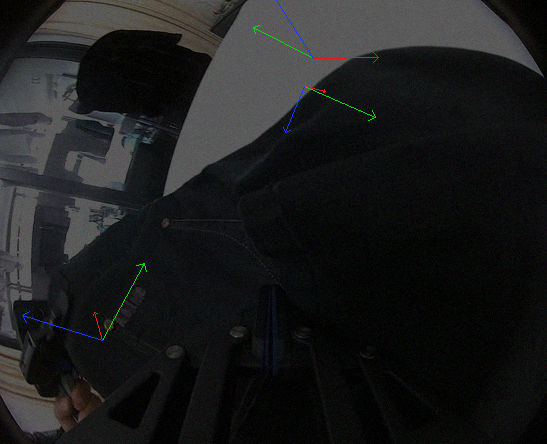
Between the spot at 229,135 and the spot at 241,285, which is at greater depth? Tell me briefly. The spot at 229,135, I'd say.
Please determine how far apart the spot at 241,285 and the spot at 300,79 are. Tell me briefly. Best guess: 19.0 cm.
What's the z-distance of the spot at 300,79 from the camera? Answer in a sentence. It's roughly 15.9 cm from the lens.
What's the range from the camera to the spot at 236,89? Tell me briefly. 23.9 cm or so.
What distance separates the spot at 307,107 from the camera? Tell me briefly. About 12.9 cm from the camera.
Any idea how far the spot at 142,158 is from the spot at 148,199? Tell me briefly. Roughly 30.4 cm.
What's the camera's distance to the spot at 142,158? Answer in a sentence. I'd estimate 116.1 cm.
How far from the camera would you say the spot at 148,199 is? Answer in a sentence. It's 116.0 cm away.
